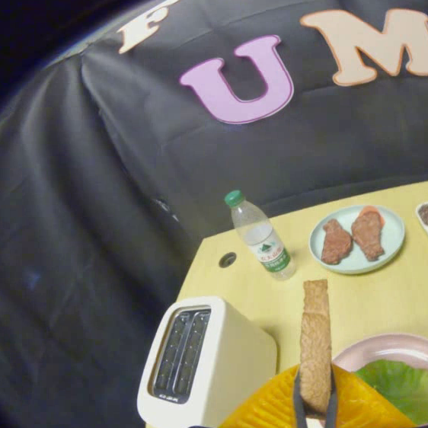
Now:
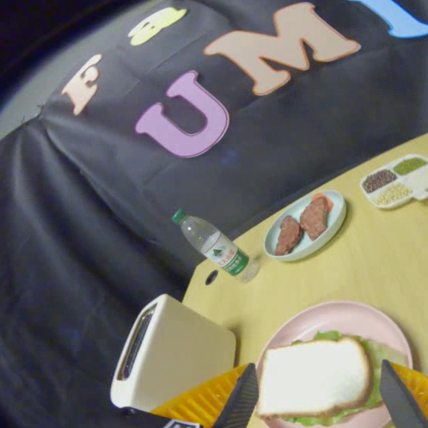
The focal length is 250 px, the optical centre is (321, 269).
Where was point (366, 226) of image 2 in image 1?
[421, 259]
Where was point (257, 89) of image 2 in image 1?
[337, 77]
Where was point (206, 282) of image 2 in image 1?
[220, 264]
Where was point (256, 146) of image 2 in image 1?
[310, 134]
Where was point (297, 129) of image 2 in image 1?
[359, 130]
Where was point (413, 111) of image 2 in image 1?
out of view
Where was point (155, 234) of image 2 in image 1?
[165, 198]
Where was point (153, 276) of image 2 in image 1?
[154, 244]
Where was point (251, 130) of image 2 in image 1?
[309, 115]
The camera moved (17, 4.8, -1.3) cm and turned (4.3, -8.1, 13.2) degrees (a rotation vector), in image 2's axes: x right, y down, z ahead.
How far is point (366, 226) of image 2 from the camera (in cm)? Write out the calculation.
Same point in image 1: (421, 259)
Lens distortion: too large to triangulate
Depth ≈ 45.4 cm
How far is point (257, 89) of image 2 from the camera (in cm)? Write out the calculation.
Same point in image 1: (337, 77)
Lens distortion: too large to triangulate
Depth ≈ 53.8 cm
